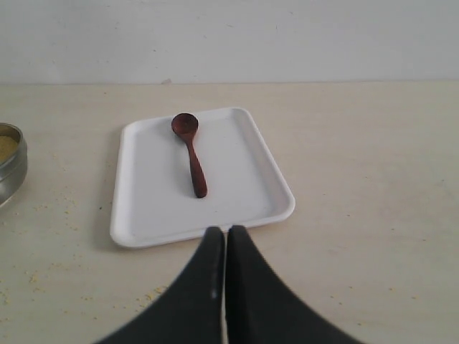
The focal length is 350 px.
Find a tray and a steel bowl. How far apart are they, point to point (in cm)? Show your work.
Tray: at (244, 194), depth ≈ 40.4 cm
Steel bowl: at (11, 168), depth ≈ 38.4 cm
Offset across the image ≈ 25.3 cm
Depth offset = 40.4 − 38.4 = 2.0 cm
Straight-line distance = √(offset across the image² + depth offset²) = √(25.3² + 2.0²) = 25.4 cm
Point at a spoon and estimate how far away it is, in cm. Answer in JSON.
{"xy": [191, 152], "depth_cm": 46.1}
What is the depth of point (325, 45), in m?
0.609
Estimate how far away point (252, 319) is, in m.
0.067
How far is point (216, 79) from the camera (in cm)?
67.2
